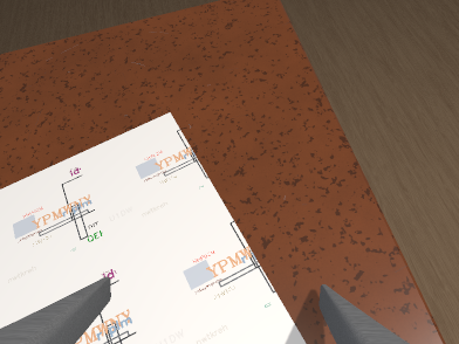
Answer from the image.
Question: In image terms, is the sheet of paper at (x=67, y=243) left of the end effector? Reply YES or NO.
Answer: YES

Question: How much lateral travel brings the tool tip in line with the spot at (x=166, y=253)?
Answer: Left by 0.028 metres

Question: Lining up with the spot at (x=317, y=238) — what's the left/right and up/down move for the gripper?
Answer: Right by 0.053 metres; up by 0.021 metres

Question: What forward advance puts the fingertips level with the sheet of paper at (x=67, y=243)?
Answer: ~0.039 metres

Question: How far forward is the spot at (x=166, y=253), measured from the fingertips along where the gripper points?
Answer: ~0.027 metres

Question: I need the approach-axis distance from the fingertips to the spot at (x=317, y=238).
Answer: ~0.023 metres

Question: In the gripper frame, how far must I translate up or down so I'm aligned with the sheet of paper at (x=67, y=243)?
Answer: Up by 0.013 metres

